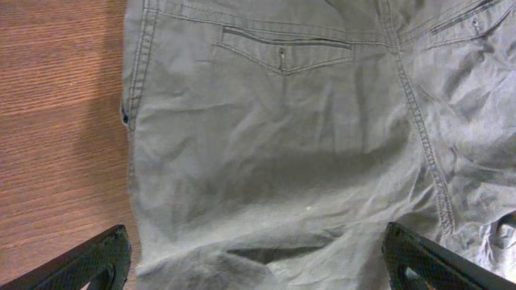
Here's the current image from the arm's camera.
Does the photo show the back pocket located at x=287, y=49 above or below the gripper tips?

above

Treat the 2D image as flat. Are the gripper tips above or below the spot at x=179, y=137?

below

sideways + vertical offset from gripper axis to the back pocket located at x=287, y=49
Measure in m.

right by 0.028 m; up by 0.044 m

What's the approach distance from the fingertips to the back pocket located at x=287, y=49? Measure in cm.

20.1 cm

